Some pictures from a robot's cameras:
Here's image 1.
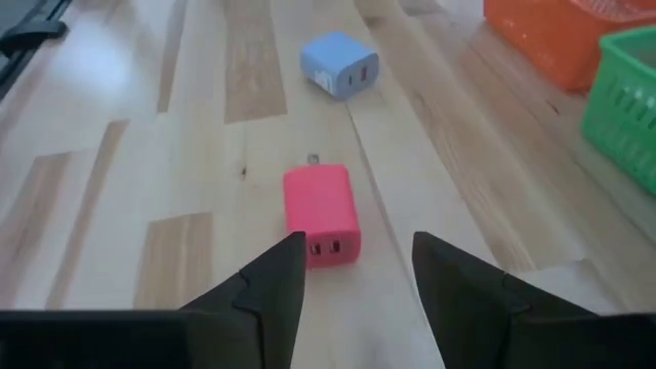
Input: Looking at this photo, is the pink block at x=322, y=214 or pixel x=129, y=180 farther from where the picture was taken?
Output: Pixel x=129, y=180.
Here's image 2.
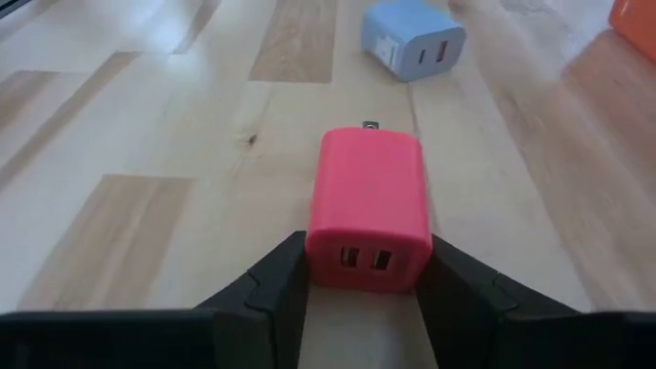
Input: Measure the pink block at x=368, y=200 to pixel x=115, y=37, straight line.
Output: 21.9 centimetres.
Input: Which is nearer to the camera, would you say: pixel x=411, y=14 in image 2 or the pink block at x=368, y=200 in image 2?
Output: The pink block at x=368, y=200 in image 2.
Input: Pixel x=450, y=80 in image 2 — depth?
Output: 18.7 centimetres.
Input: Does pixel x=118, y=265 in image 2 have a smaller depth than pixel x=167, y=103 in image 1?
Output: Yes.
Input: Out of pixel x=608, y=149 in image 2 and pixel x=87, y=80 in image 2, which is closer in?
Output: Pixel x=608, y=149 in image 2.
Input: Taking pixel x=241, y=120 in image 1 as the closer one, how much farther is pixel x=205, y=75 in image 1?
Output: 3.9 centimetres.
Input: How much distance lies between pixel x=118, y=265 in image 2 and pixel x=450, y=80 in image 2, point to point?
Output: 18.0 centimetres.
